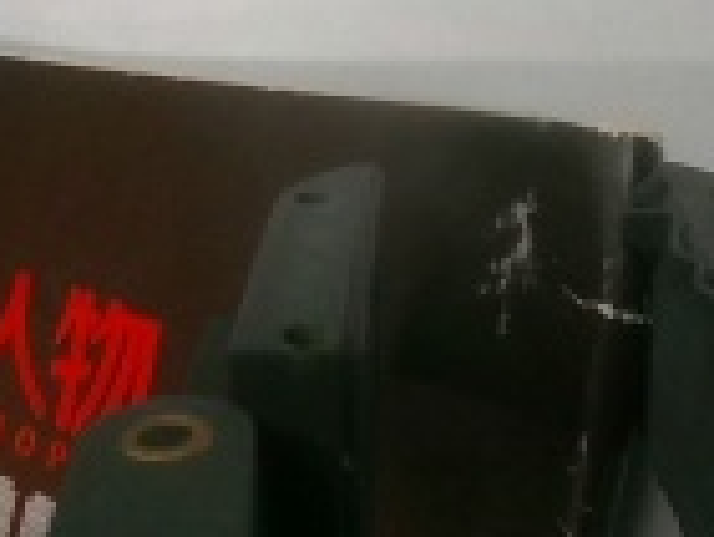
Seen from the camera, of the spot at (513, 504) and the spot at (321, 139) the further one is the spot at (321, 139).
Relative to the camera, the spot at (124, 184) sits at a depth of 14 cm.
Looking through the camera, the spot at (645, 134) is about 11 cm away.
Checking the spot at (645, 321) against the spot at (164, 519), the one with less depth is the spot at (164, 519).
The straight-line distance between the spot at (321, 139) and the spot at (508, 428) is 4 cm.
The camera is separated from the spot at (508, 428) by 9 cm.
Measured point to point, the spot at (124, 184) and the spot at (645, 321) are 7 cm apart.
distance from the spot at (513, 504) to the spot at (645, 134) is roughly 4 cm
